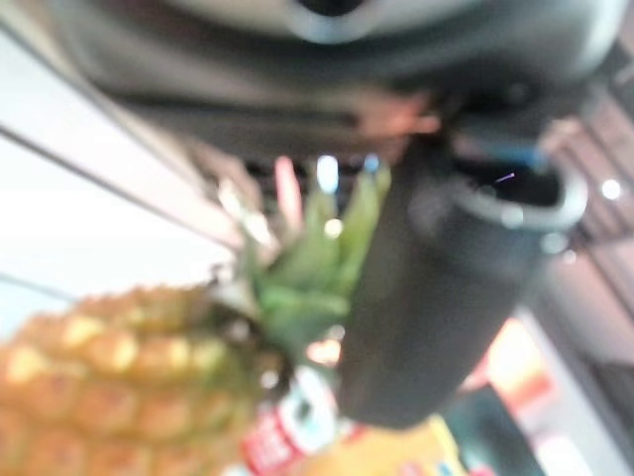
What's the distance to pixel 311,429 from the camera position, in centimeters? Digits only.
24.7
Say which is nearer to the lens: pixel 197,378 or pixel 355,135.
pixel 355,135
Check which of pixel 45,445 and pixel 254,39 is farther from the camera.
pixel 45,445
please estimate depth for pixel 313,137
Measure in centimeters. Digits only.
6.1
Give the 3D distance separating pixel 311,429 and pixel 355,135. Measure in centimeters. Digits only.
25.4
